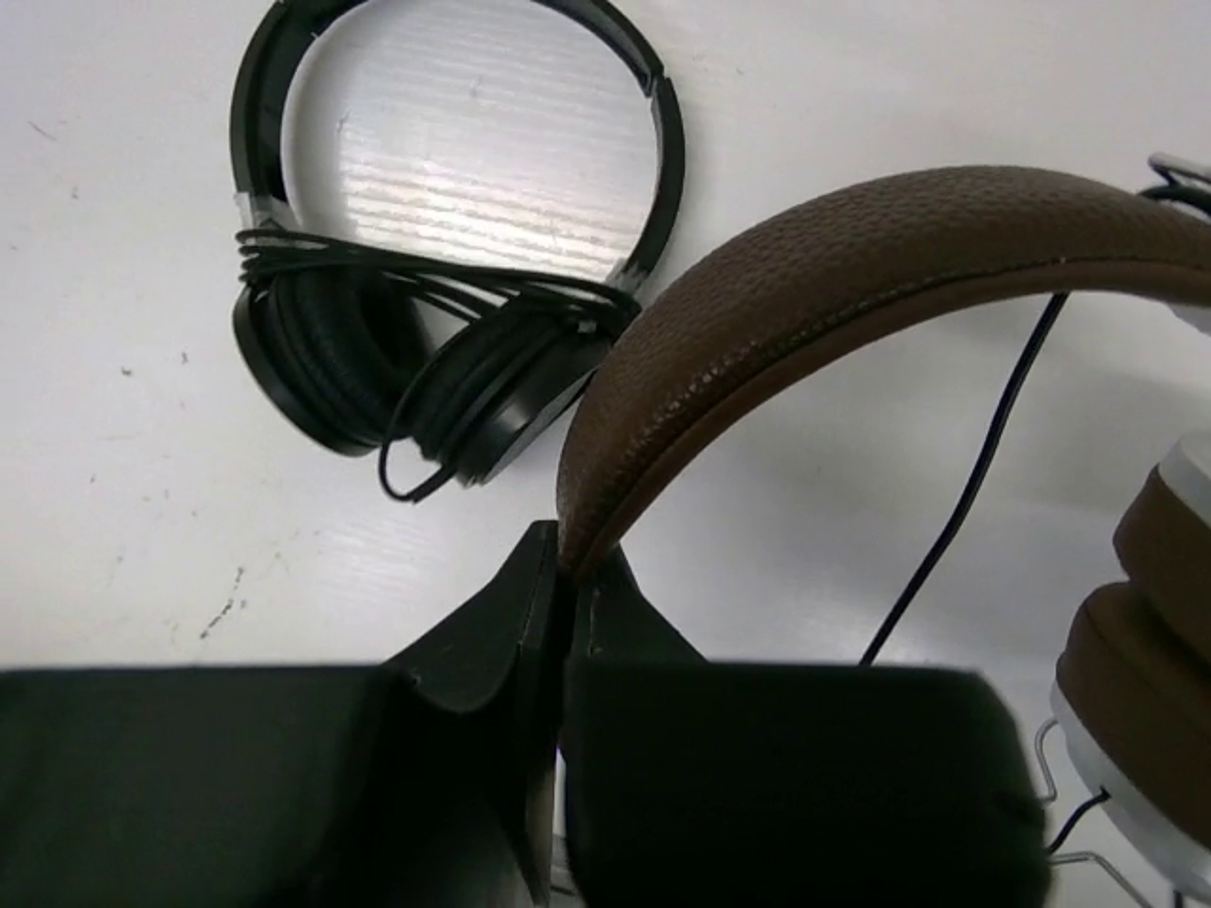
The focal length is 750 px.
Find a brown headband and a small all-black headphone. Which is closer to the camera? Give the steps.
Brown headband: pixel (880, 256), depth ≈ 9.1 cm
Small all-black headphone: pixel (333, 345), depth ≈ 22.1 cm
Depths: 9.1 < 22.1
Closer to the camera: brown headband
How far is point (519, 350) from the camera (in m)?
0.22
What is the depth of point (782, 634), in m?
0.30
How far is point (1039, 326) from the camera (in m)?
0.26
